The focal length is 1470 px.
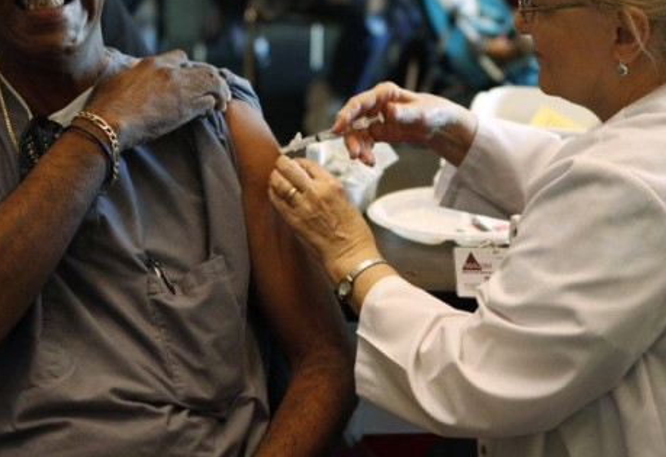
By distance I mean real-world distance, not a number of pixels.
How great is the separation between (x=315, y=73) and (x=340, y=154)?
3.70 meters

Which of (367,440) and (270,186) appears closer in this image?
(270,186)

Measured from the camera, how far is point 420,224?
2352mm

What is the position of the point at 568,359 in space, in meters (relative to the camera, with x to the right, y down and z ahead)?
(0.25, 0.14, 1.58)

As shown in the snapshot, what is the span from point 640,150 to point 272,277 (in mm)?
590

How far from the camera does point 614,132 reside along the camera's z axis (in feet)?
5.44

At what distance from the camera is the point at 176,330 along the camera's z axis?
1.89 meters

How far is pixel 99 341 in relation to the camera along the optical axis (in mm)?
1866

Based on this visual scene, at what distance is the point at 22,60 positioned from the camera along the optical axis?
1.98m

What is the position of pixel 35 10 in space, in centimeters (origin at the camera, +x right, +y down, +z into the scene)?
(-39, -29, 194)

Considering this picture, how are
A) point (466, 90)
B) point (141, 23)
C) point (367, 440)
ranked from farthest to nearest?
point (141, 23) → point (466, 90) → point (367, 440)

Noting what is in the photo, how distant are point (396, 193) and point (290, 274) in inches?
19.7

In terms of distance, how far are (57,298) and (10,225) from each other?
147 millimetres

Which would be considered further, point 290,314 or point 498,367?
point 290,314

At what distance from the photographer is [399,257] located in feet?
7.31

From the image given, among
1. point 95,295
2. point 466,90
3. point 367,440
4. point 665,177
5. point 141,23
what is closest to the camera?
point 665,177

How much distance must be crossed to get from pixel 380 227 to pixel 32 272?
731 millimetres

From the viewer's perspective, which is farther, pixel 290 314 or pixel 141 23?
pixel 141 23

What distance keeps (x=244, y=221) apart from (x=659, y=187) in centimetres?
64

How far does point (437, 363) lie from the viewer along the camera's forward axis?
1678 millimetres

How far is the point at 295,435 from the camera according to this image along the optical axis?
6.31 feet

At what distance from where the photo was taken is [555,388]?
160 centimetres

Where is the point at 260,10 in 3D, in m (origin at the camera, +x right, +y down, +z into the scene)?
(-0.25, -0.75, 5.02)
